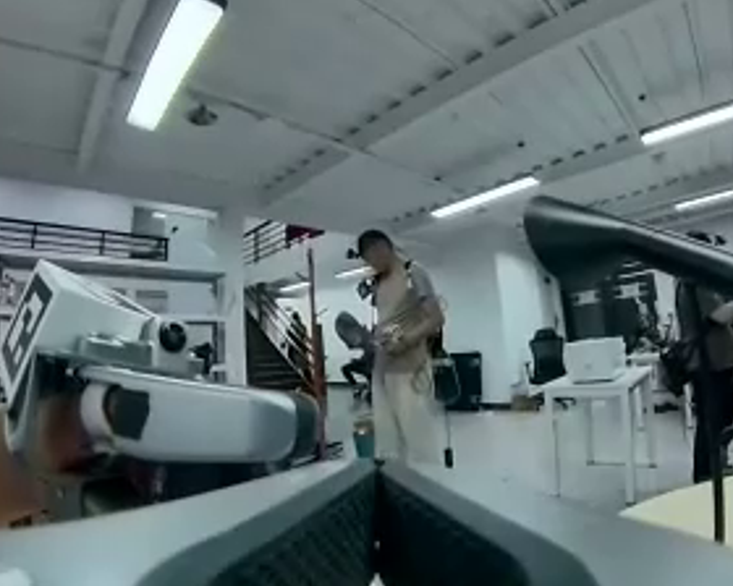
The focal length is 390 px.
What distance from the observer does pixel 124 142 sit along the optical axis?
9.523 ft

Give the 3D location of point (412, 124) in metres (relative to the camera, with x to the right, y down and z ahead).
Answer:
(0.331, -1.234, 2.713)

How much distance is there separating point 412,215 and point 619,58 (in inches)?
130.01

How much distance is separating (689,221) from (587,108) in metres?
3.26

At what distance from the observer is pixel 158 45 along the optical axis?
1507 mm

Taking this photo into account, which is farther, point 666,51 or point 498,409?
point 498,409

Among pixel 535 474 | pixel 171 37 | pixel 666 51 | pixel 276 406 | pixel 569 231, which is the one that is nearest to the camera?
pixel 276 406

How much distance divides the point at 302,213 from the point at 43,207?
585.6 centimetres

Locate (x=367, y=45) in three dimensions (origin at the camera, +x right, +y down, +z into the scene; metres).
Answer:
(-0.001, -1.496, 2.132)

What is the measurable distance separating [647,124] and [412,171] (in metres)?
2.40

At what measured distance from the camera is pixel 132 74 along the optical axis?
1890mm

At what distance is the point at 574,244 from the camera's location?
444mm

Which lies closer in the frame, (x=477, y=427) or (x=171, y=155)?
(x=171, y=155)

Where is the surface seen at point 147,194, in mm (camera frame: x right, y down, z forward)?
(-2127, -933, 3494)

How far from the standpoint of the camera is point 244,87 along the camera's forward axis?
2.45 metres

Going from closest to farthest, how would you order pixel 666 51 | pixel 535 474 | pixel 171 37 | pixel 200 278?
pixel 171 37
pixel 666 51
pixel 535 474
pixel 200 278

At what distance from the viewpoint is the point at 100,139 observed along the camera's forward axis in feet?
9.16

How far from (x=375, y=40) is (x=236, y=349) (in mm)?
2922

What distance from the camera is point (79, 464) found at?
0.514 ft

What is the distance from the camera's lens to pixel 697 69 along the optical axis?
2.13 m

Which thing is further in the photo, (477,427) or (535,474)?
(477,427)

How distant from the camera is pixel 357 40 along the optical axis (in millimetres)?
2083

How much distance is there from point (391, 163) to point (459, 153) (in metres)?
0.68
